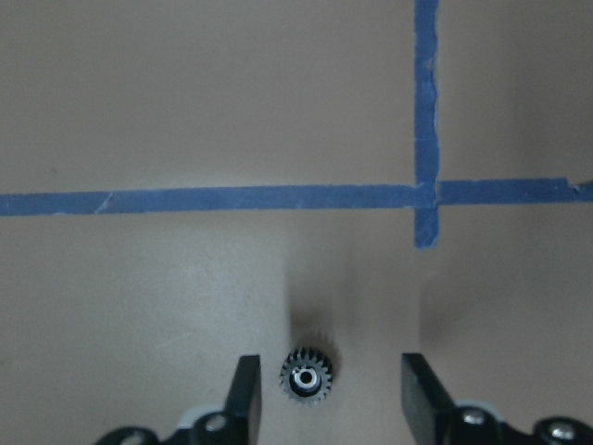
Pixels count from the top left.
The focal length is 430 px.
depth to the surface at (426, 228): 18 cm.
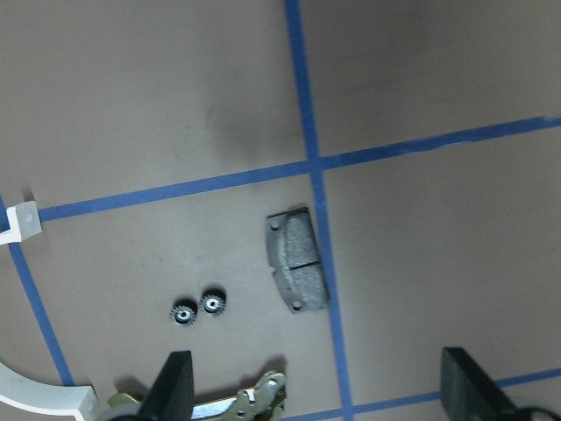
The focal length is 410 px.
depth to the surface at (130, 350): 35 cm.
